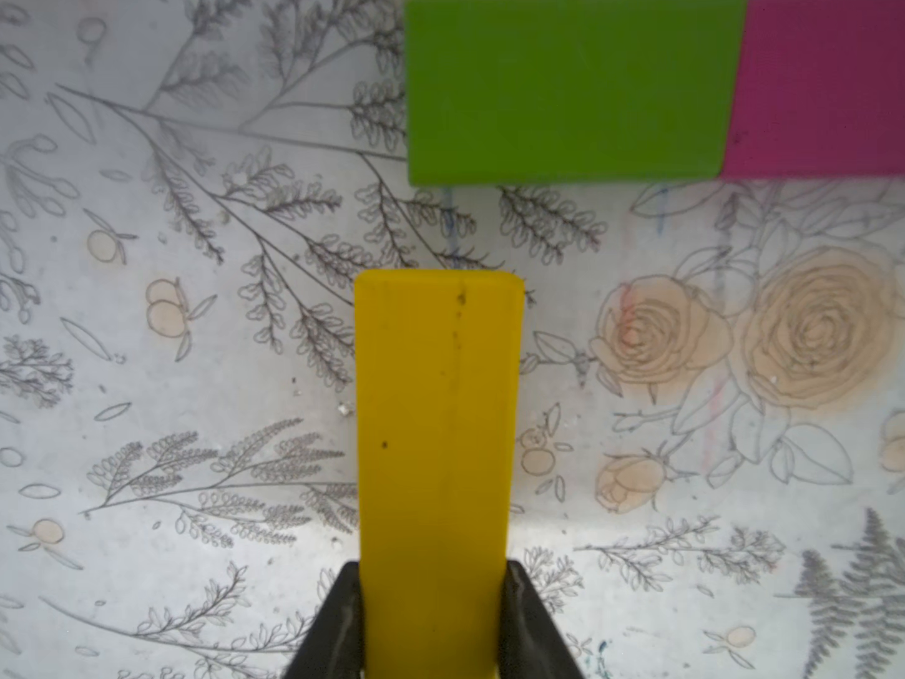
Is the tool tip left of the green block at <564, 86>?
Yes
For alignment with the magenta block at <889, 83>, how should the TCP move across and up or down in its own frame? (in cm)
8.4cm to the right, 9.4cm up
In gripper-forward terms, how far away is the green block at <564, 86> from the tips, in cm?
2.5cm
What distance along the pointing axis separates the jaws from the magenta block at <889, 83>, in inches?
1.1in
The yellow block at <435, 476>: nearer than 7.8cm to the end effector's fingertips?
Yes
